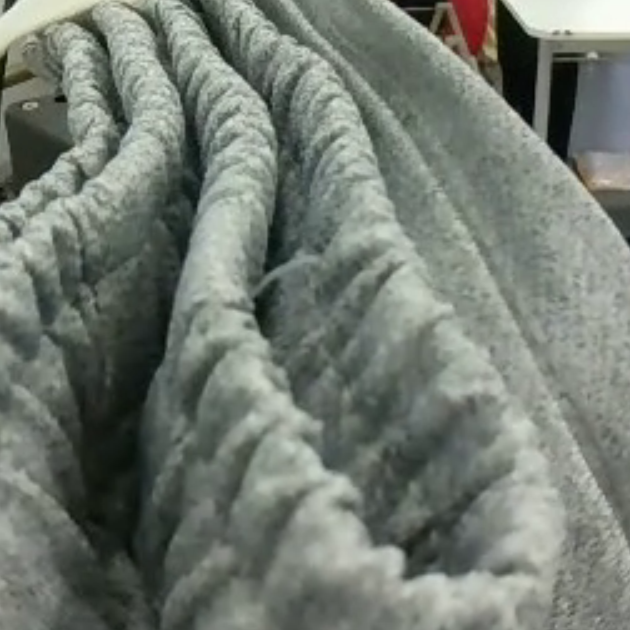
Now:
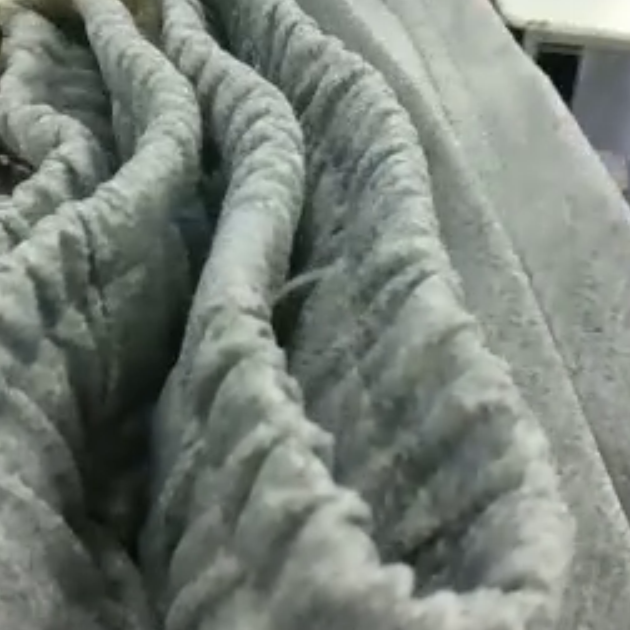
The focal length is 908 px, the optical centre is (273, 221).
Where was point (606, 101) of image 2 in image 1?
[598, 103]
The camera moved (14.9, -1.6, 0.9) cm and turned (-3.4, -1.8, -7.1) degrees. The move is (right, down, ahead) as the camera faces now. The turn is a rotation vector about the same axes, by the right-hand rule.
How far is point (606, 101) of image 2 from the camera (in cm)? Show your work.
In image 1: (598, 103)
Lens distortion: too large to triangulate
Estimated depth ~ 336.8 cm
